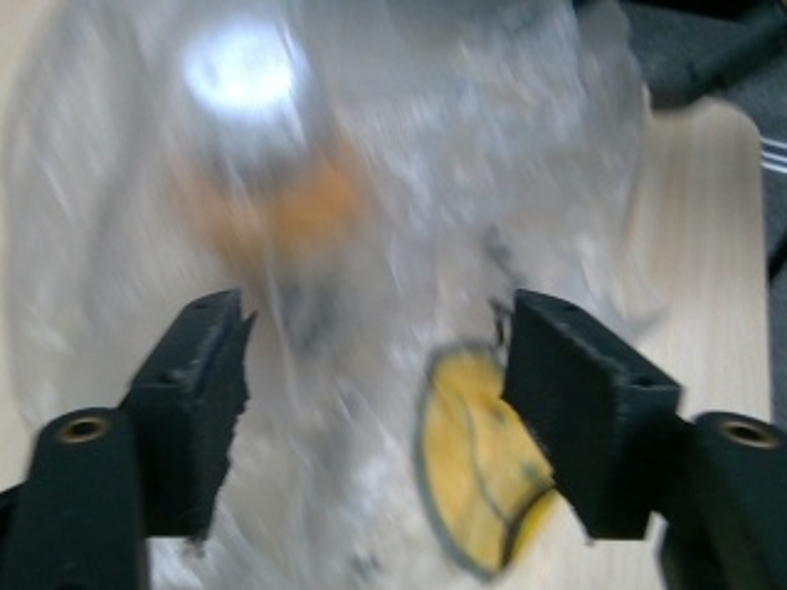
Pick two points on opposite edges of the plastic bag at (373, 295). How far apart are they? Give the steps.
Physical size ≈ 31.8 cm
Edges: (8, 295), (610, 295)
Apparent size = 610 - 8 = 602 px
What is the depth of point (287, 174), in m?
0.140
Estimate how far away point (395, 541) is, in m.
0.229
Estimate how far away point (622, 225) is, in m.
0.298
